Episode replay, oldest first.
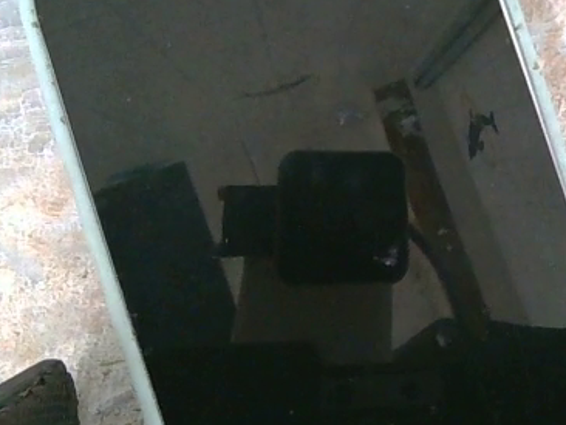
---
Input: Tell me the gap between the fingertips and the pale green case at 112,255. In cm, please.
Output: I'd put it at 4 centimeters.
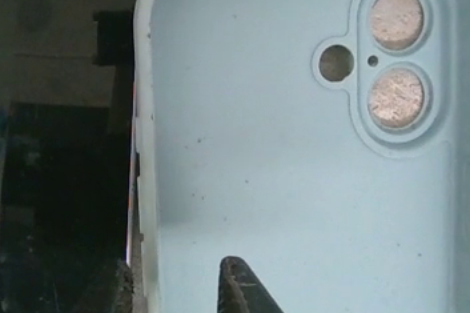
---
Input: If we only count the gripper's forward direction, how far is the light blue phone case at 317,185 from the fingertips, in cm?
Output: 3 centimeters from the fingertips.
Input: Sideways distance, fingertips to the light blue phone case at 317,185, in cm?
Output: 3 centimeters to the right, approximately.
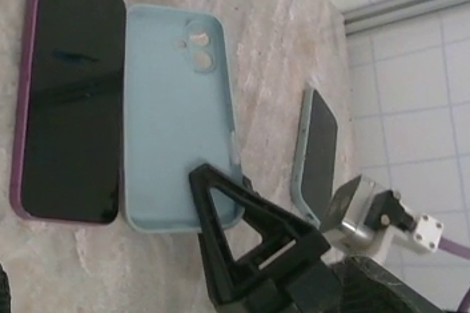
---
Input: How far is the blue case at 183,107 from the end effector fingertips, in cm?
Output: The gap is 26 centimeters.
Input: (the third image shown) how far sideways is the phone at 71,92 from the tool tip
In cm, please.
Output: 6 centimeters to the left, roughly.
